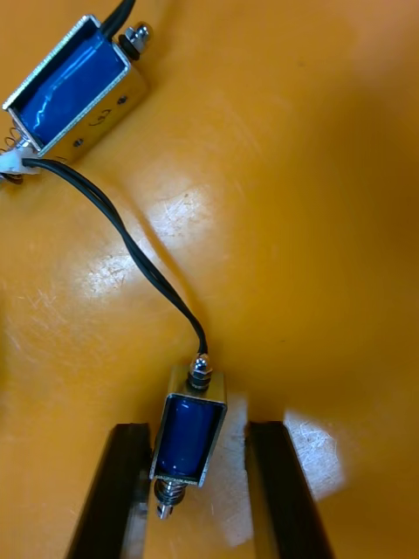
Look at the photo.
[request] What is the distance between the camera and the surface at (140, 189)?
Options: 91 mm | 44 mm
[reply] 91 mm
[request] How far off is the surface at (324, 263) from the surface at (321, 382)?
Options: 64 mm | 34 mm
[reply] 34 mm
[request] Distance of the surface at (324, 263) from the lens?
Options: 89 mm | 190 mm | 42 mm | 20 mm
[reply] 89 mm
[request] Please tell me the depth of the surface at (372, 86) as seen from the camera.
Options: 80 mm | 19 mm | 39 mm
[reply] 80 mm
